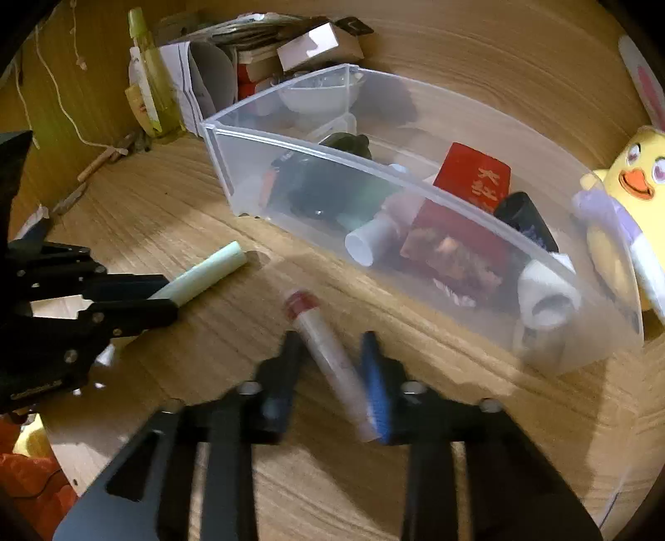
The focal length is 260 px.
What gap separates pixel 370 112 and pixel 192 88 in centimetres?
18.9

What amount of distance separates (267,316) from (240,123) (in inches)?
4.74

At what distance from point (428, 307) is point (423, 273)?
0.033 meters

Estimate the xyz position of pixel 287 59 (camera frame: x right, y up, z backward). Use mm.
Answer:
(-44, 238, -204)

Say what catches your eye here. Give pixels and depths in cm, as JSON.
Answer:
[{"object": "red cap", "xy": [302, 304], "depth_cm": 13.2}]

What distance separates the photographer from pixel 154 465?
41mm

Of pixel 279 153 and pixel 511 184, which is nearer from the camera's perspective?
pixel 279 153

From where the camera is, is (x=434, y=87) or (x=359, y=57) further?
(x=359, y=57)

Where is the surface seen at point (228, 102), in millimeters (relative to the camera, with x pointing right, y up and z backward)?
(-116, 206, -236)

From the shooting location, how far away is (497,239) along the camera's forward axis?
2.77 inches

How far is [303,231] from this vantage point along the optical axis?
0.151 metres

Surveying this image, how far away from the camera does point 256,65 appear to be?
0.682ft

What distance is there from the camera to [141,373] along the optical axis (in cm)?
11.8

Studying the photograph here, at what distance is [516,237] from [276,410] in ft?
0.308

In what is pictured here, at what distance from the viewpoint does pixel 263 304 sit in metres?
0.142

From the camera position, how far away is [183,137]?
273mm

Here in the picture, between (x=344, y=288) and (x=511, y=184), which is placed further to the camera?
(x=511, y=184)

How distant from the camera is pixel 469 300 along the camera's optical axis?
10.6cm
